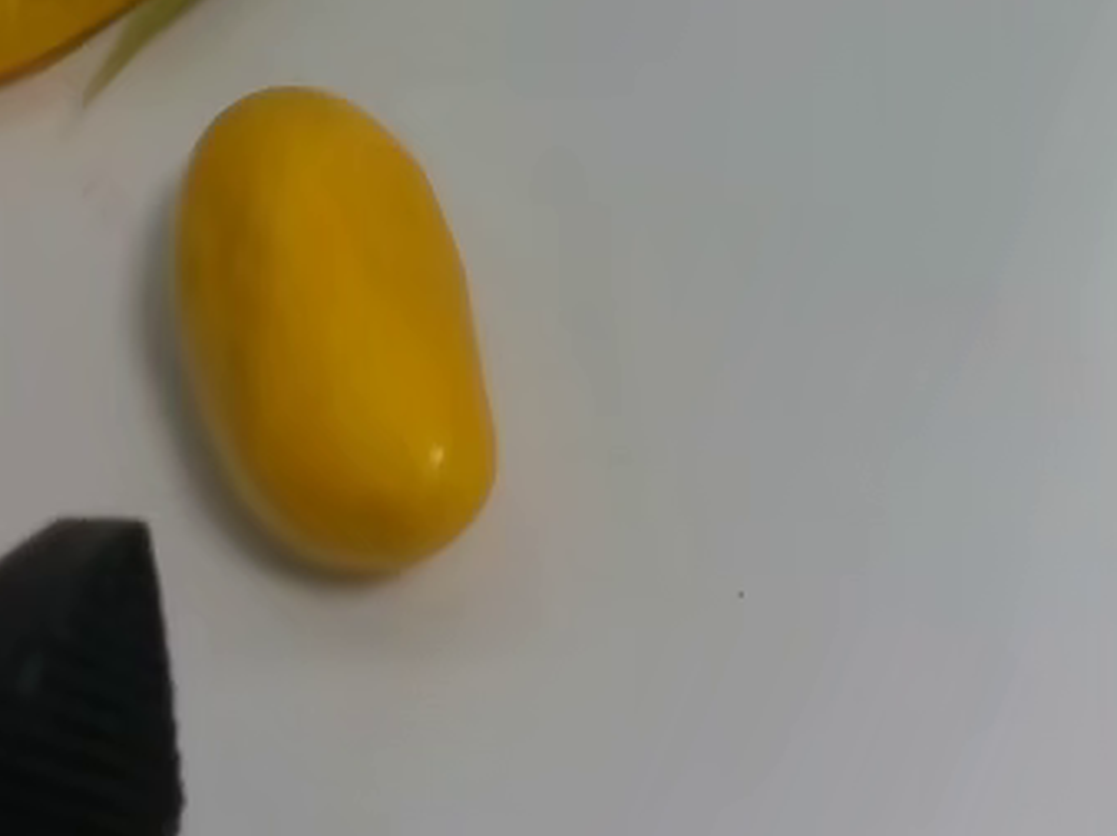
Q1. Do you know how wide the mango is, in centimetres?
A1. 5.9

